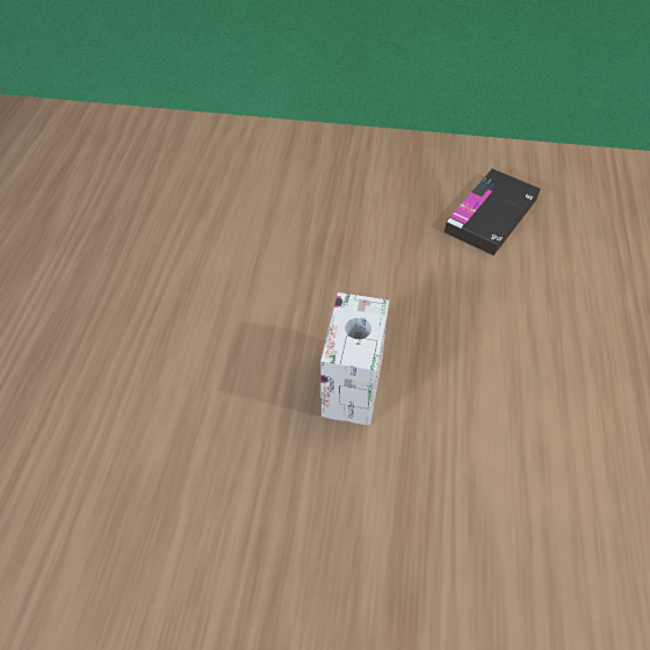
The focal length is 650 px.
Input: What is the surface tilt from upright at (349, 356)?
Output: 90°
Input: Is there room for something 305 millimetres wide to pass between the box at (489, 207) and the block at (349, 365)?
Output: no
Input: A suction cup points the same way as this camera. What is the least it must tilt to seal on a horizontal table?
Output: 37°
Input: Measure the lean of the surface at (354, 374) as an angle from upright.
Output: 0°
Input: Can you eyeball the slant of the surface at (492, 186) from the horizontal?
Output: 0°
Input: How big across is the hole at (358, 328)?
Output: 20 millimetres
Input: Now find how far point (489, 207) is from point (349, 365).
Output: 276 millimetres
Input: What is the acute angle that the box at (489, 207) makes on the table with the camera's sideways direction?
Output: 54°
